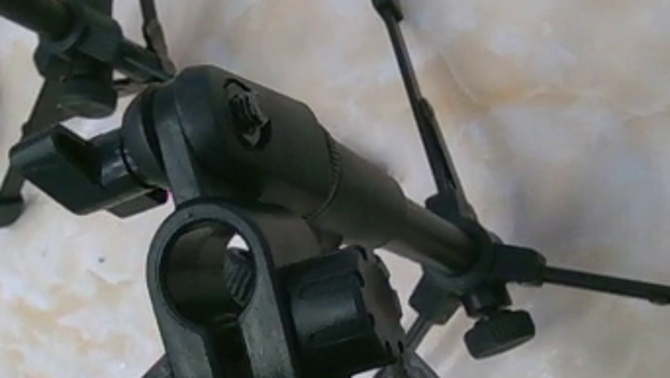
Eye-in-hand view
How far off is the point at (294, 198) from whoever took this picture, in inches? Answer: 5.9 inches
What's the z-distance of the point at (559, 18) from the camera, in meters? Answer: 0.312 meters
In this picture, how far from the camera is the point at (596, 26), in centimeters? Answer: 30.6 centimeters
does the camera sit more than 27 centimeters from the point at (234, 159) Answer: nope
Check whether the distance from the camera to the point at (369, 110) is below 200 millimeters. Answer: nope
